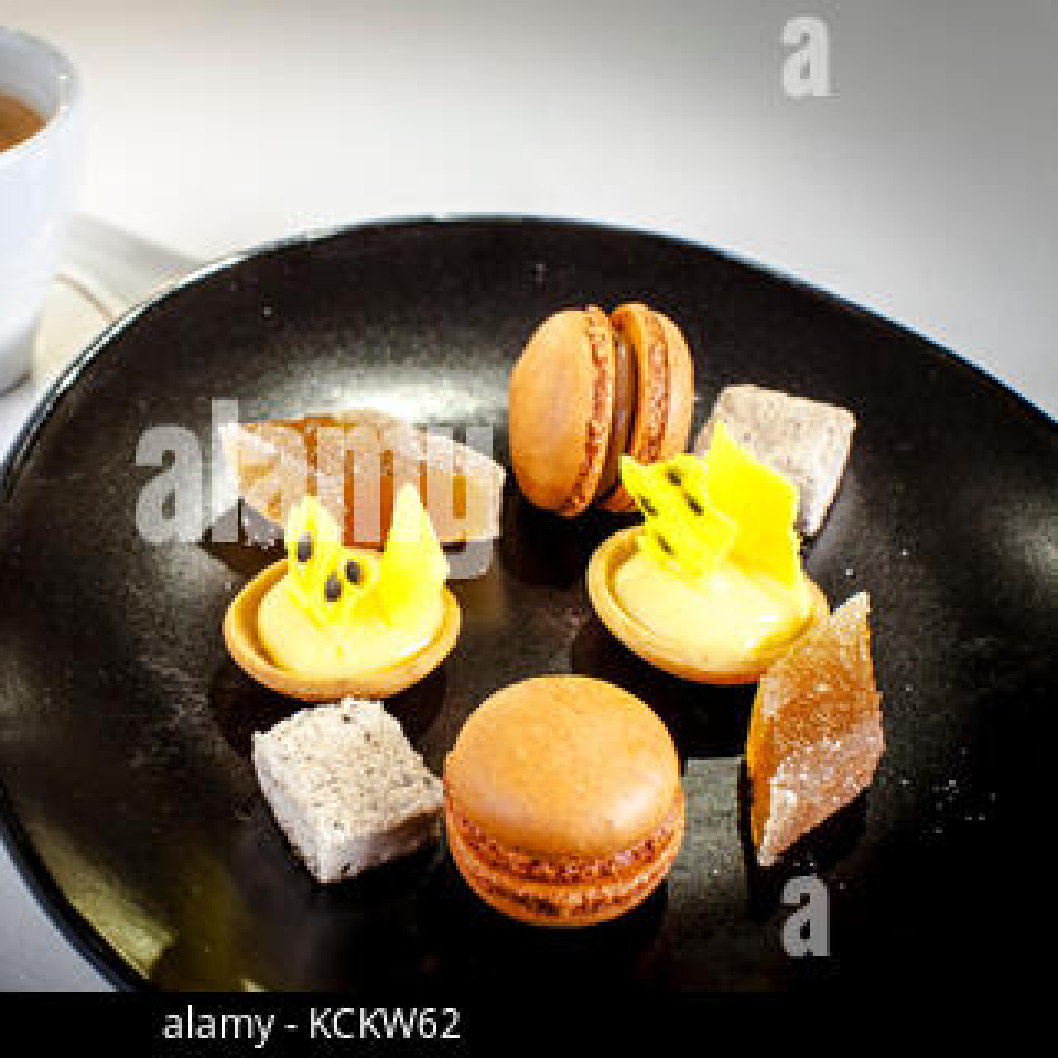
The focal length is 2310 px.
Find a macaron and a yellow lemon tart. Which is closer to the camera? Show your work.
Macaron: pixel (563, 801), depth: about 35.8 cm
Yellow lemon tart: pixel (345, 610), depth: about 39.9 cm
Comparison: 35.8 < 39.9
Closer: macaron
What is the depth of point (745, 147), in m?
0.582
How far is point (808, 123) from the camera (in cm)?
59.0
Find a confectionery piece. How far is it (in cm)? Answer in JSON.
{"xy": [365, 474], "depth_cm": 42.7}
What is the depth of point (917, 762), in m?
0.388
